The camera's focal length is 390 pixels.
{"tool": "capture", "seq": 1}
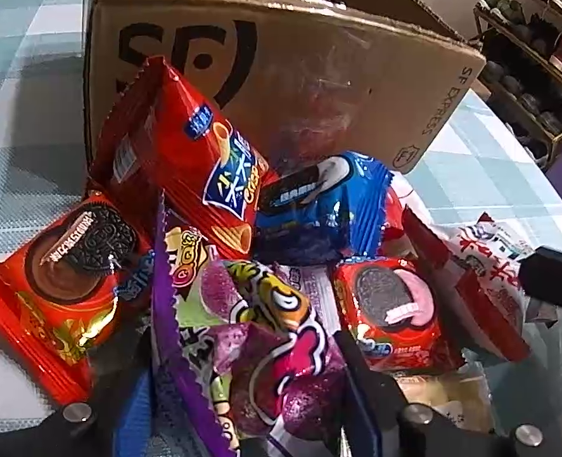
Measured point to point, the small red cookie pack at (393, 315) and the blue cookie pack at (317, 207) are 6 centimeters apart.
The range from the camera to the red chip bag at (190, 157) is 15 centimeters.
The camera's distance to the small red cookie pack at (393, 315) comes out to 18 centimeters.
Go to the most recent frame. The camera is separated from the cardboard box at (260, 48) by 17 centimeters.
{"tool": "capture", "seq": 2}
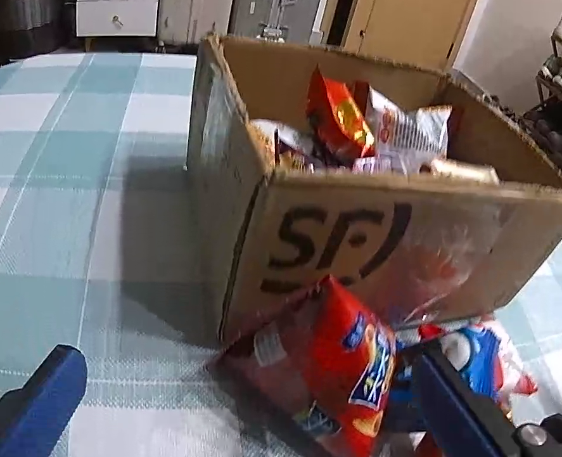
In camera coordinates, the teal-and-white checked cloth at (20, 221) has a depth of 25 centimeters.
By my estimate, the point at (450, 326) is 27 centimeters from the camera.
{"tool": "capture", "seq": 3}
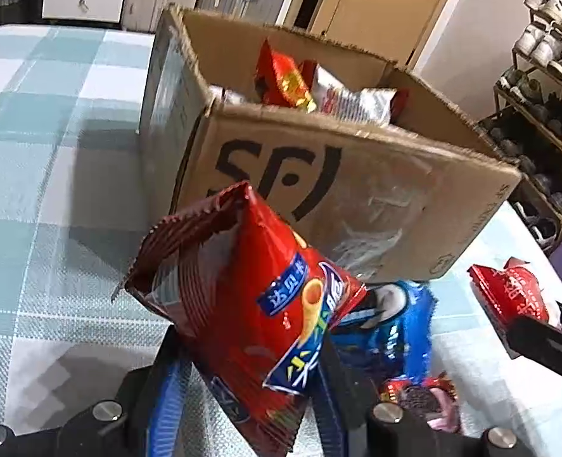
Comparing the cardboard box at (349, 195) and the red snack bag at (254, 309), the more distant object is the cardboard box.
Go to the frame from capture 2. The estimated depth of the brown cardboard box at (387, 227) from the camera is 17 centimeters.
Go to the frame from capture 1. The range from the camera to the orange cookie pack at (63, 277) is 14 centimeters.
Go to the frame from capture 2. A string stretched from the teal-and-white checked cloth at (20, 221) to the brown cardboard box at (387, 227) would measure 26 centimeters.
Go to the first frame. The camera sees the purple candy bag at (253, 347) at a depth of 10 centimeters.
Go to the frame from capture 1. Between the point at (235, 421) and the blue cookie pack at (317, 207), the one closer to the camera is the point at (235, 421).
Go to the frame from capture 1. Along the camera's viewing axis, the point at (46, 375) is 13 centimeters out.
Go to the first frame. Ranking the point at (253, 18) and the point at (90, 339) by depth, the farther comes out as the point at (253, 18).
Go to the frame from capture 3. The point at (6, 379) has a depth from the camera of 15 centimeters.
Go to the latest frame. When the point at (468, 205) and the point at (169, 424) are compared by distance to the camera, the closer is the point at (169, 424).
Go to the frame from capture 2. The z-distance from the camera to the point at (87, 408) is 18 centimeters.
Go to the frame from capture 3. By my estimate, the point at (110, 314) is 21 centimeters from the camera.
